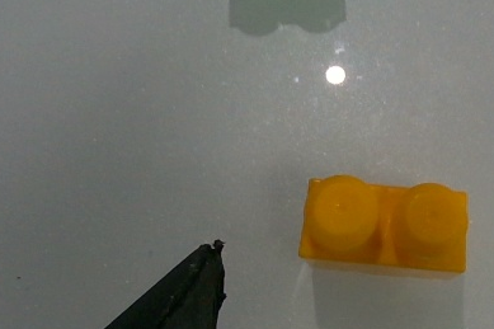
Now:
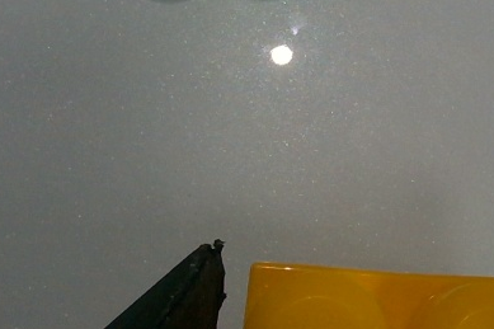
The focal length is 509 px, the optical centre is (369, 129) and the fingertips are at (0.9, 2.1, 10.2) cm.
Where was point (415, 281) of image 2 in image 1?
[396, 186]
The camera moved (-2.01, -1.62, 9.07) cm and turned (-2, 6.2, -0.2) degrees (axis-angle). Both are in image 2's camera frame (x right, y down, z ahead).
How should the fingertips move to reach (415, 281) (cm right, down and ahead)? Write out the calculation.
Match in image 1: (396, 186)
Lens distortion: small
Without the rotation = (396, 186) rotated by (2, -6.2, 0.2) degrees = (341, 168)
Parallax in y = 168 - 281 = -113 px
Pixels from centre = 168 - 129 = 39 px
Depth = (focal length × move down - pixels from centre × move ahead) / parallax = (509 × (-1.62) - 39 × 9.07) / (-113) = (-824.58 - 353.73) / (-113) = -1178.31 / (-113) = 10.4 cm
Right of the camera = (x - centre x) × depth / focal length = (415 - 369) × 10.4 / 509 = 0.9 cm
Down from the camera = (y - centre y) × depth / focal length = (281 - 129) × 10.4 / 509 = 3.1 cm
Offset = (right, down, depth) - fingertips = (0.9, 3.1, 10.4) - (0.9, 2.1, 10.2) = (0.0, 1.0, 0.2) cm
Between the fingers? yes
